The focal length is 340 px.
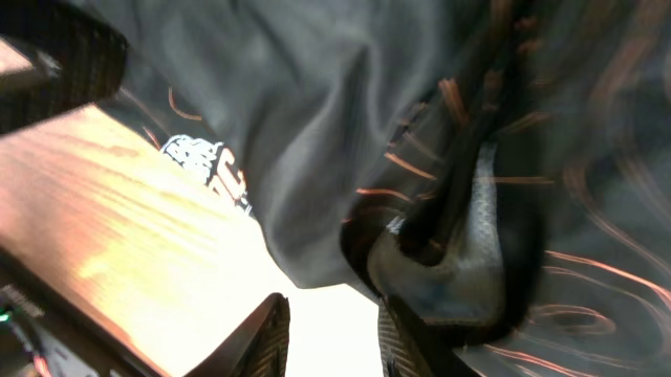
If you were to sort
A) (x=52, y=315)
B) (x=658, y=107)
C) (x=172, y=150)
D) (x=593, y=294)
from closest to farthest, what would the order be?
1. (x=658, y=107)
2. (x=593, y=294)
3. (x=172, y=150)
4. (x=52, y=315)

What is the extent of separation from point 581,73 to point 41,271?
416 millimetres

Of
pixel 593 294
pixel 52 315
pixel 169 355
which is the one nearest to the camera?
pixel 593 294

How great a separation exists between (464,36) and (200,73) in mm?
105

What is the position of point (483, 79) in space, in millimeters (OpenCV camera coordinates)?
(41, -29, 92)

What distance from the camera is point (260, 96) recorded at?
133 mm

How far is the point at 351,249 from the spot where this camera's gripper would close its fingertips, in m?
0.026

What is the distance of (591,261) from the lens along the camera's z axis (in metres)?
0.099

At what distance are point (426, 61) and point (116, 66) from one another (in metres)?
0.152

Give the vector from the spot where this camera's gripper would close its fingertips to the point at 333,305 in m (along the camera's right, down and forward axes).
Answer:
(0.001, 0.026, 0.081)

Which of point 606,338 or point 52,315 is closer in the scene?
point 606,338

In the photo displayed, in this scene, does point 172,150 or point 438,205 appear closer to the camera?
point 438,205

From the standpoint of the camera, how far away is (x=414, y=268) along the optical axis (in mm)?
111

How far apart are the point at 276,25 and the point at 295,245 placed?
80mm

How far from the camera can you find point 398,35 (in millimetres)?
102

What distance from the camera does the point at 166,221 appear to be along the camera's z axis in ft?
0.681

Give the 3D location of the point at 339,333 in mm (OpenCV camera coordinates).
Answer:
(4, 79, 182)

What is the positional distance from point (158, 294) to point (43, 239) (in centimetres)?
13.1

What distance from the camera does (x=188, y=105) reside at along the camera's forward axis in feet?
0.526

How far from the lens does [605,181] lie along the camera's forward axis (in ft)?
0.293

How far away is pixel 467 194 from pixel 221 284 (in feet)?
0.530

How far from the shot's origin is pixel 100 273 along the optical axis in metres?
0.266

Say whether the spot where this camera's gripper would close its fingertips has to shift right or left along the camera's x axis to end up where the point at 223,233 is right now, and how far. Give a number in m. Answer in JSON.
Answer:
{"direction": "left", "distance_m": 0.060}

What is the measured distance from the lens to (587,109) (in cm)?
8.8

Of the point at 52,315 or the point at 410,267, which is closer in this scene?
the point at 410,267

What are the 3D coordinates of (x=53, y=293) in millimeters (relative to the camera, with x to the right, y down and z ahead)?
(-259, 99, 313)

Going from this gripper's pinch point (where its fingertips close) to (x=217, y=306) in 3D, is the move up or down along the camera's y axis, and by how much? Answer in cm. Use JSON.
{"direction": "down", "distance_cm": 4.2}
